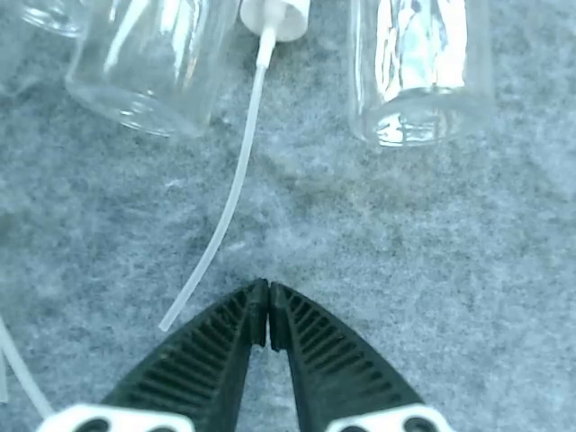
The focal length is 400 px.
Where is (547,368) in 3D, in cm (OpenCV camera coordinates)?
(7.9, 4.8, 12.9)

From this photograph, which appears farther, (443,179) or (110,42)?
(443,179)

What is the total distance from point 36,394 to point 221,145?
0.334 feet

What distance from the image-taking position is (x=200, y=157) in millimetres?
142

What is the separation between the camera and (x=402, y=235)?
13.6cm

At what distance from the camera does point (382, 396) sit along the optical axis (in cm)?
8.2

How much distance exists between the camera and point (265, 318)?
0.122 metres

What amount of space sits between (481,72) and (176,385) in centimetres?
13.8

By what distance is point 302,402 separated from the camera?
0.086m

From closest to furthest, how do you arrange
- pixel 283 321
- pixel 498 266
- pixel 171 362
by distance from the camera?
pixel 171 362
pixel 283 321
pixel 498 266

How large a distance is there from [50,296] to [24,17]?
0.105m

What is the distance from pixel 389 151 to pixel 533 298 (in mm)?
67

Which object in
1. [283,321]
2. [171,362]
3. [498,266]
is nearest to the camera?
[171,362]

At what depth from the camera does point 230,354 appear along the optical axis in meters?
0.095

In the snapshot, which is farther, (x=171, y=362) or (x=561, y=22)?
(x=561, y=22)

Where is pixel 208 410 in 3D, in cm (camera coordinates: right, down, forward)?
(-1.7, 3.7, 7.8)

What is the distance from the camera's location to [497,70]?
0.144 m

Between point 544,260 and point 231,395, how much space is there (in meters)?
0.108

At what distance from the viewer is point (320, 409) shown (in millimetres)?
78

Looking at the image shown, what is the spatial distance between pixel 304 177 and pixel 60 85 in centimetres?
9.4

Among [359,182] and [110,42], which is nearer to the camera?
[110,42]

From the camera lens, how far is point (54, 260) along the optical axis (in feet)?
0.451

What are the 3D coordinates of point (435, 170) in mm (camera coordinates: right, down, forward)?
(47, -16, 139)
